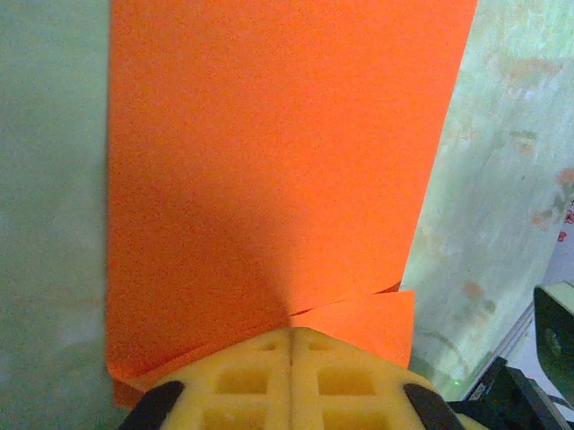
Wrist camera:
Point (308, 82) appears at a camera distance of 7 cm.
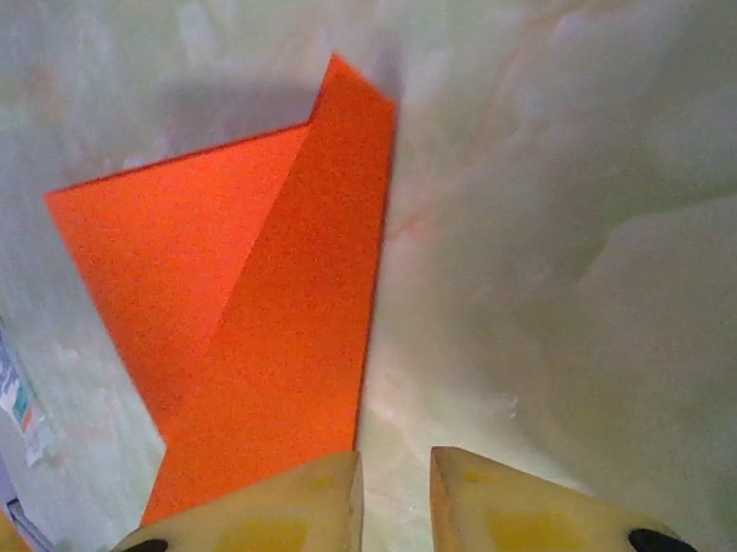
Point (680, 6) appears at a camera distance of 6 cm.
